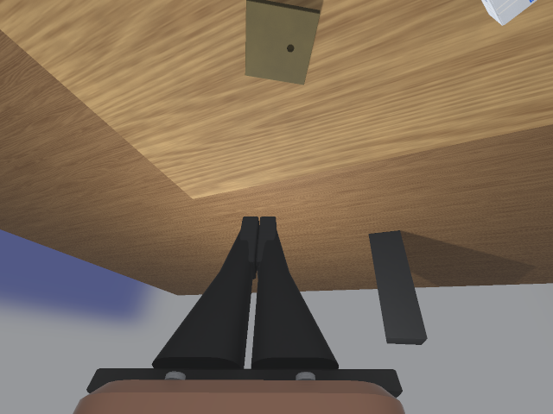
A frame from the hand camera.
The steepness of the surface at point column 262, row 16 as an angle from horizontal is 0 degrees.
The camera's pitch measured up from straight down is 56 degrees.
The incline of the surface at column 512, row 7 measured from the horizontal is 0 degrees.
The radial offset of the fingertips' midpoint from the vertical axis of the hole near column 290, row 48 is 14 millimetres.
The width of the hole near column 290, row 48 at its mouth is 8 millimetres.
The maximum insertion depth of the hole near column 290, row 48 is 7 millimetres.
